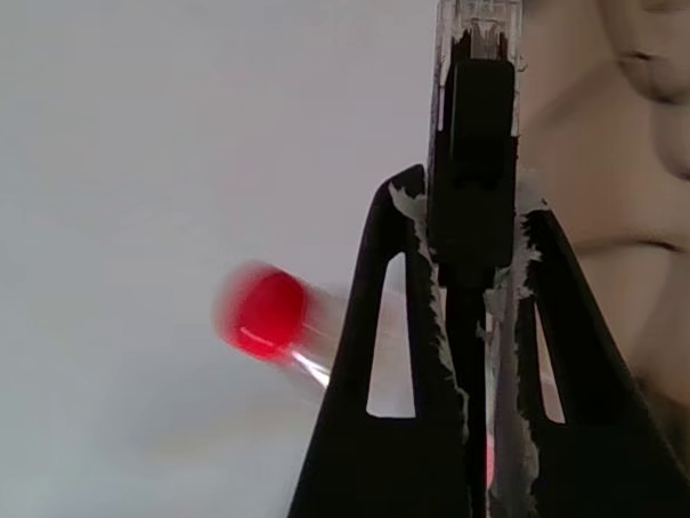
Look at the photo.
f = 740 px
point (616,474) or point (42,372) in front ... Point (616,474)
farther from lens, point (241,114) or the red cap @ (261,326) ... Point (241,114)
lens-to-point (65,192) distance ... 40.2 centimetres
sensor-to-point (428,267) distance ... 10.5 centimetres
